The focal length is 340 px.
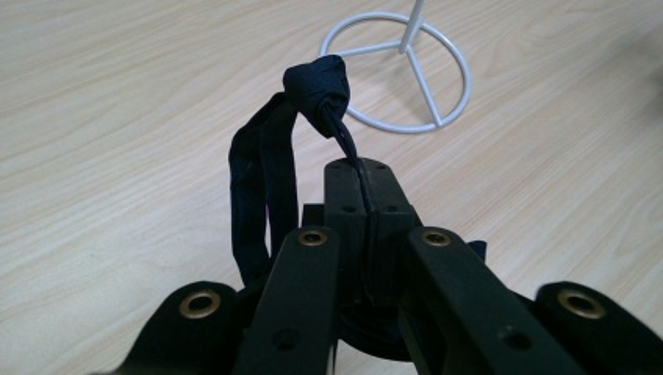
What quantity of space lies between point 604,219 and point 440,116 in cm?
15.4

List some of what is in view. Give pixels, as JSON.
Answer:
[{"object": "dark navy fabric band", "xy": [261, 180]}, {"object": "knot", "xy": [316, 86]}]

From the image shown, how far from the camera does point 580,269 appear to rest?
24.8 centimetres

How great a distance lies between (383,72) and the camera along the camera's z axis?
301 millimetres

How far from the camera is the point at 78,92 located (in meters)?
0.255

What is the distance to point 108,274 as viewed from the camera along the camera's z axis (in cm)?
20.6

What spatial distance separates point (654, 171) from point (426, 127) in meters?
0.211

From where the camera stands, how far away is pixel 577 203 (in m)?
0.272

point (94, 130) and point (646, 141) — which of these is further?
point (646, 141)

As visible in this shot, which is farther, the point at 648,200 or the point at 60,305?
the point at 648,200

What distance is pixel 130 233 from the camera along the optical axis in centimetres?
21.7

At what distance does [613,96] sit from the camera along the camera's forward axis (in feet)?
1.083

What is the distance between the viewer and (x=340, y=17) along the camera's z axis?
325 millimetres

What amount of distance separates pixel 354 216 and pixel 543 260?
225mm

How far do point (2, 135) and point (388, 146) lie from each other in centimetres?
27.6

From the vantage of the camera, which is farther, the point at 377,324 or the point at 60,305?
the point at 60,305

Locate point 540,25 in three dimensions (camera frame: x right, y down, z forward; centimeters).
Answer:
(22.3, -17.4, 36.0)

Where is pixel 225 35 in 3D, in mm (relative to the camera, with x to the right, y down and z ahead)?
(-93, -135, 298)
